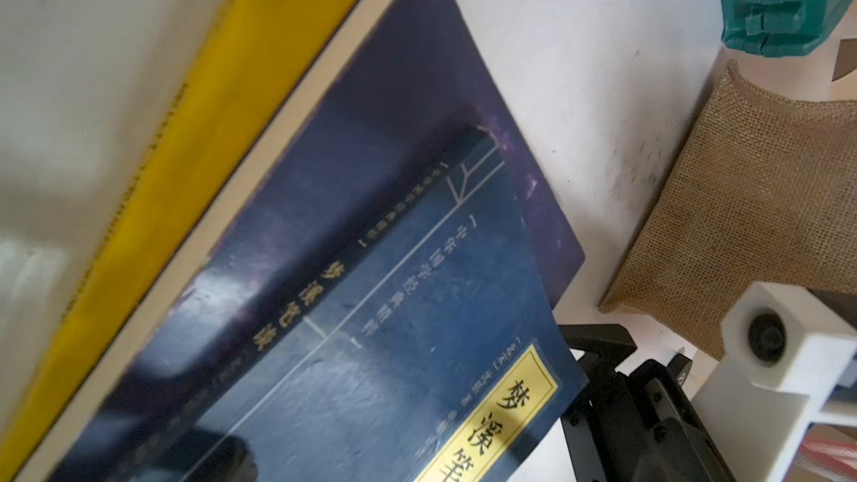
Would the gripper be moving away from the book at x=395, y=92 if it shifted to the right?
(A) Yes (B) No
A

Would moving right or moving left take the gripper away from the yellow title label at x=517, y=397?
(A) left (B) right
A

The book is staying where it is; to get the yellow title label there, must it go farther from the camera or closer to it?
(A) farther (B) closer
B

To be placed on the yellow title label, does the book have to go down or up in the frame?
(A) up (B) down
B

